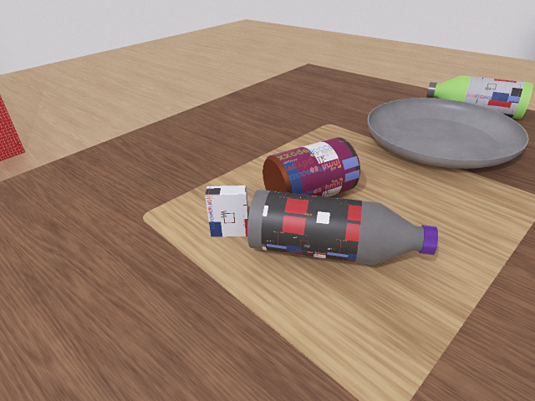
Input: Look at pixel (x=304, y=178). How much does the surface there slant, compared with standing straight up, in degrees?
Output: 31 degrees
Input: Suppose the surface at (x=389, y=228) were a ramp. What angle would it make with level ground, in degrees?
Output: 46 degrees
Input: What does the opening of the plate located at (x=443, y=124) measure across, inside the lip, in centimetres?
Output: 24 centimetres
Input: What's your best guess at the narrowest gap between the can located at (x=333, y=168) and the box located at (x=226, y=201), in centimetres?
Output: 5 centimetres
